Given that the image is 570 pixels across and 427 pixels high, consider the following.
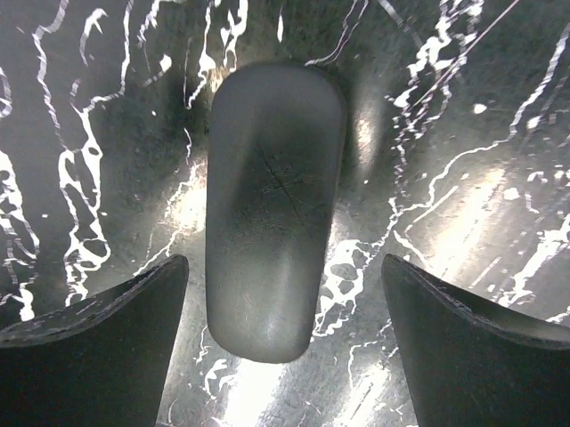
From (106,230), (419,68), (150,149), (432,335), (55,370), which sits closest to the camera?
(55,370)

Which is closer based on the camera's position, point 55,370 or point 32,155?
point 55,370

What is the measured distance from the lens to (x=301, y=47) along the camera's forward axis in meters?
0.165

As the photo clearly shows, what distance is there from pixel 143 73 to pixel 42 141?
0.246ft

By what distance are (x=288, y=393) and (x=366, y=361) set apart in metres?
0.062

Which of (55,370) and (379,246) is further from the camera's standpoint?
(379,246)

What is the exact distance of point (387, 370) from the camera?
231 millimetres

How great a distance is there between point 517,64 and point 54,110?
0.235 meters

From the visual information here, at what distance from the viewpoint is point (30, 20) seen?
0.173 metres

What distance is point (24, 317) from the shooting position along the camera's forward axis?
0.804 feet

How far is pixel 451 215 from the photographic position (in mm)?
188

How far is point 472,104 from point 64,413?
7.49 inches

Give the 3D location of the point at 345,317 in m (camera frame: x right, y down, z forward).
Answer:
(0.035, 0.062, 0.218)

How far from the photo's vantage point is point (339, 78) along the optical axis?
0.552 feet

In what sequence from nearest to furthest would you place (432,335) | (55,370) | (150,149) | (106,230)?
(55,370)
(432,335)
(150,149)
(106,230)

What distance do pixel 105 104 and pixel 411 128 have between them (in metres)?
0.160

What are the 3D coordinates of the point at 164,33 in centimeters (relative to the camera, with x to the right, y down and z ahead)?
(-6.1, -9.0, 16.9)

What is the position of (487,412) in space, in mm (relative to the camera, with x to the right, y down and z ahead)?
(43, 42, 74)

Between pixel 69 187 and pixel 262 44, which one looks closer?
pixel 262 44

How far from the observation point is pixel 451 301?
0.306 feet

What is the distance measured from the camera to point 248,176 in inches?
5.98

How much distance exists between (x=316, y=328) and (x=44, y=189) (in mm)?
187

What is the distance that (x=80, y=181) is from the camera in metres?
0.202
